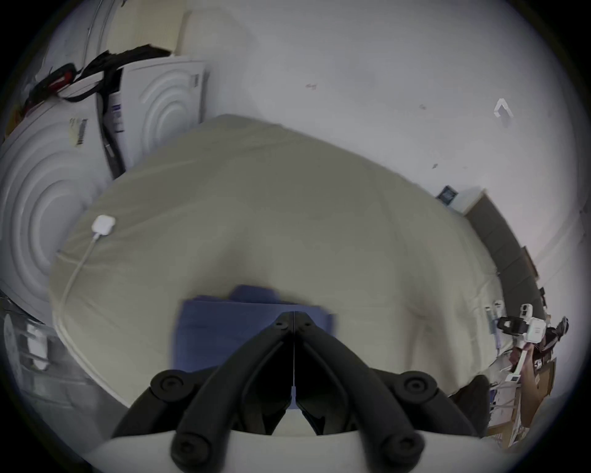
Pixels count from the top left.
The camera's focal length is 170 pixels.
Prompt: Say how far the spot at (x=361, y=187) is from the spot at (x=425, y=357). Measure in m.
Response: Around 0.714 metres.

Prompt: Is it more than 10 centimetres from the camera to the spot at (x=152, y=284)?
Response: Yes

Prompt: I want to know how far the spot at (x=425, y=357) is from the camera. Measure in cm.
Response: The depth is 32.2 centimetres.

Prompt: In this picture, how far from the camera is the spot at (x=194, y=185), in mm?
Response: It's 378 millimetres away.

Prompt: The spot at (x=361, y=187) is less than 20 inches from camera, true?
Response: No

